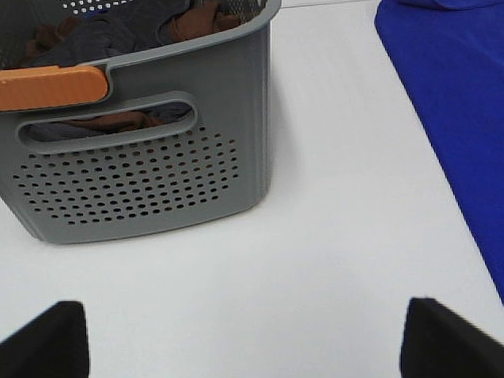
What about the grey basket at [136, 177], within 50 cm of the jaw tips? yes
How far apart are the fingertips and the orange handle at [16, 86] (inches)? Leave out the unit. 9.6
